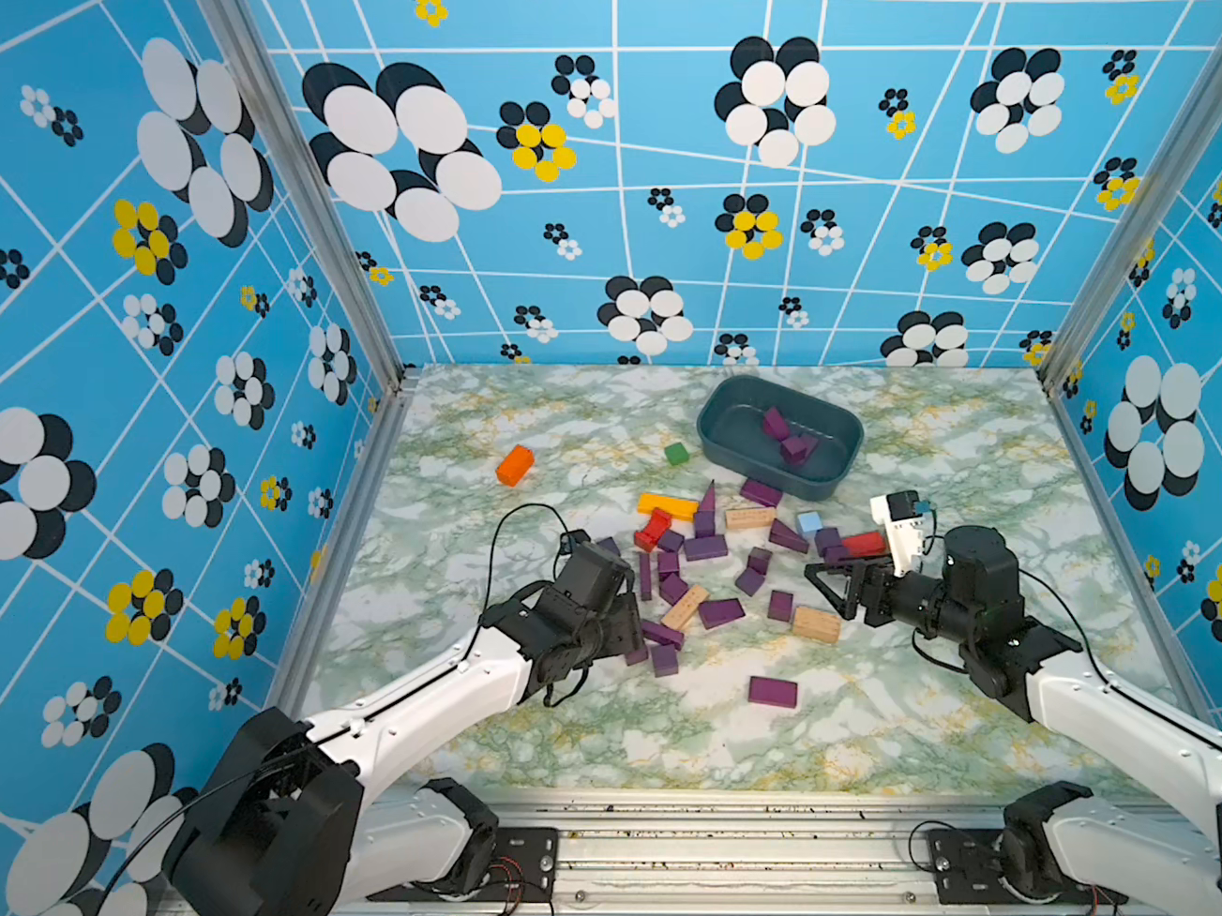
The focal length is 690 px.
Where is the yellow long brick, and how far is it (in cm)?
(685, 510), 103.1 cm
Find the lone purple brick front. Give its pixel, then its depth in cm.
(783, 693), 86.7 cm
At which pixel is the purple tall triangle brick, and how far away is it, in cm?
(705, 529), 101.2 cm
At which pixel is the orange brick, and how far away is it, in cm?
(514, 466), 108.5 cm
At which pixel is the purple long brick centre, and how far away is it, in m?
(715, 613), 0.937 m
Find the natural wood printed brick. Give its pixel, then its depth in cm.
(739, 518), 102.5 cm
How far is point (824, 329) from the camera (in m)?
1.206
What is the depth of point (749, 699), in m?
0.864
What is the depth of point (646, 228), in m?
1.053
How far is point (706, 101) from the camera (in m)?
0.904
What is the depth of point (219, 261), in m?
0.829
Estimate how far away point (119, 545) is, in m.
0.675
